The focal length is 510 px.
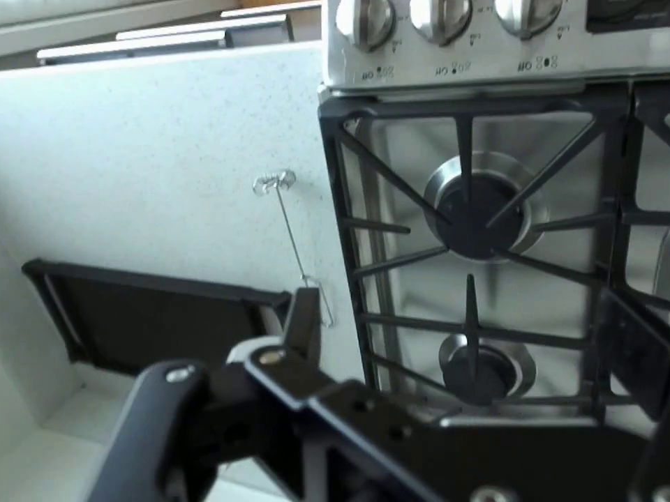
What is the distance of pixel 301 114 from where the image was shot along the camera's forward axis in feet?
1.767

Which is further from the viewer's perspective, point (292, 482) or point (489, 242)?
point (489, 242)

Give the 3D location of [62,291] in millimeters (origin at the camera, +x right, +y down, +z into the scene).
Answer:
(-448, 68, 867)

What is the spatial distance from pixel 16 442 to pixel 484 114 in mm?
969

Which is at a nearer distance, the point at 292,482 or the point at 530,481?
the point at 530,481

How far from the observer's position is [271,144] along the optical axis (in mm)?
571

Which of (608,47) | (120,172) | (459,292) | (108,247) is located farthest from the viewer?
(108,247)

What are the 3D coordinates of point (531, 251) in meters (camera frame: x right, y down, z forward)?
(0.199, 0.000, 0.508)

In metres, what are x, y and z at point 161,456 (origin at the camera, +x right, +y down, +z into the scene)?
(-0.029, 0.035, 0.088)

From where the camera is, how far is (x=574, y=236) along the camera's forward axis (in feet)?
1.587

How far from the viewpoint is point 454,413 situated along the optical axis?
65.2cm

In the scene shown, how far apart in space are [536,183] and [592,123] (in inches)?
2.63

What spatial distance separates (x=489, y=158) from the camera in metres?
0.467

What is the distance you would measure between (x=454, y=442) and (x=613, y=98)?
400 millimetres

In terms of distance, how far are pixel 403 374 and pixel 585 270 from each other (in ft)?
0.837

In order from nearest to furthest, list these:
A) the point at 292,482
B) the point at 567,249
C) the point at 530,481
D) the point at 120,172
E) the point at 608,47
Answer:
1. the point at 530,481
2. the point at 292,482
3. the point at 608,47
4. the point at 567,249
5. the point at 120,172

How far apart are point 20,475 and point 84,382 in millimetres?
185

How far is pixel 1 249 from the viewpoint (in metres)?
0.877

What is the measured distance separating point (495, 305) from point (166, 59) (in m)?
0.454

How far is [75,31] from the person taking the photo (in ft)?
3.331

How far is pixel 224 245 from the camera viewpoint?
678 millimetres

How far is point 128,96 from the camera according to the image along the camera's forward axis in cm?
62.2

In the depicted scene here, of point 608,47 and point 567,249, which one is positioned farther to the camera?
point 567,249
